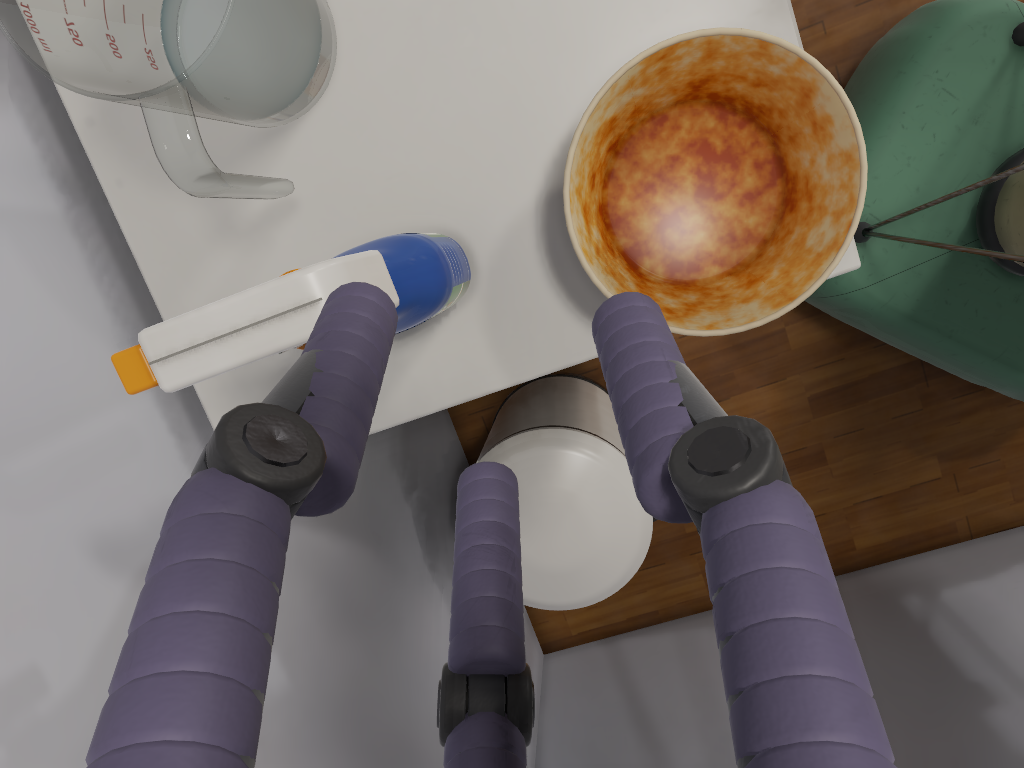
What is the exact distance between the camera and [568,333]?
1.461 feet

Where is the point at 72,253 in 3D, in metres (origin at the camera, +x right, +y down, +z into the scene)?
(-0.295, -0.087, 0.452)

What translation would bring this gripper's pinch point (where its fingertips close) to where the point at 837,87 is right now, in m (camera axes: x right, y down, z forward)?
(0.167, -0.154, 0.208)

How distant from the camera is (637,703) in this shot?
1.08 meters

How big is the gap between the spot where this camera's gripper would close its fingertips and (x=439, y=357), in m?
0.33

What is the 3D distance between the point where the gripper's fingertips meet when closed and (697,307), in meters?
0.30

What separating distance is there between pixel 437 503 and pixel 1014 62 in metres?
0.95

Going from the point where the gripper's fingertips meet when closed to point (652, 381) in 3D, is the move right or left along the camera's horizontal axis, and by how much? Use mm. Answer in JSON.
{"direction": "right", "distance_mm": 25}

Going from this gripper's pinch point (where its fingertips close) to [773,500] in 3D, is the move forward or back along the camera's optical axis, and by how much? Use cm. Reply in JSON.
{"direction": "back", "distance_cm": 5.1}

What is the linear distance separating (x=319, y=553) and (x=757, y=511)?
0.61m

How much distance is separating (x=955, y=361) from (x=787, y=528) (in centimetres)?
106.7

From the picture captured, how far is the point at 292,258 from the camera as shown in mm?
452

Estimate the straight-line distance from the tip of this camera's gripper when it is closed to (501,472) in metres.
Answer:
0.03

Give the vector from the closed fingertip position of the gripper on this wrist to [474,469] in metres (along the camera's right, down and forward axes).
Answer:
(-0.005, 0.014, 0.021)

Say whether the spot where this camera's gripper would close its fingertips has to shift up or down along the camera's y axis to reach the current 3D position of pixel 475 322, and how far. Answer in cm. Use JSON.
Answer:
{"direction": "up", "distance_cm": 4.7}

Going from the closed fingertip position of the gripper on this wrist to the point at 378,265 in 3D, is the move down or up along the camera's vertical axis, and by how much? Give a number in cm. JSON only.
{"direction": "up", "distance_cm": 5.0}

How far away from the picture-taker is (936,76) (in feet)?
2.80

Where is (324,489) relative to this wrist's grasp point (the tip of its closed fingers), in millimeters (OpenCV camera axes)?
(-22, 9, -39)

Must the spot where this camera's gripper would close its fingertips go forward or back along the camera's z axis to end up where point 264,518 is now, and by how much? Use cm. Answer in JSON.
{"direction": "back", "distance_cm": 5.4}

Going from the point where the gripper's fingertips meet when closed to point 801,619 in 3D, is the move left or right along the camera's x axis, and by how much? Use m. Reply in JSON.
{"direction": "right", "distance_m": 0.033}
